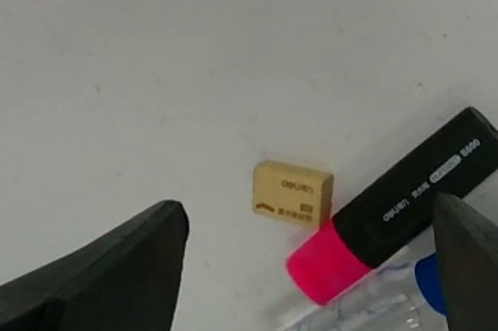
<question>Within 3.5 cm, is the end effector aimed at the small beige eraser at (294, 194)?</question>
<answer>nope</answer>
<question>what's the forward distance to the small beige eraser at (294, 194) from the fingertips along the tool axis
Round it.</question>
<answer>Approximately 6 cm.</answer>
